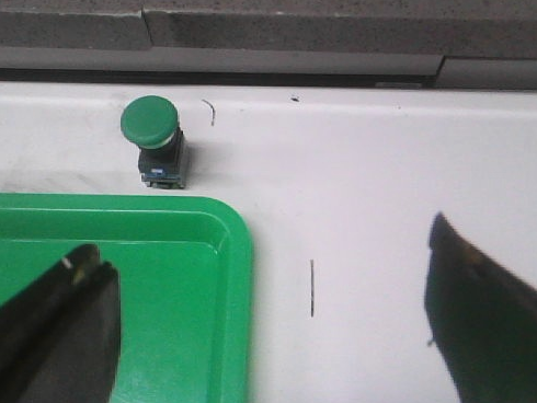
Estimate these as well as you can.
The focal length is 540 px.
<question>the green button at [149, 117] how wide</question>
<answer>0.036 metres</answer>
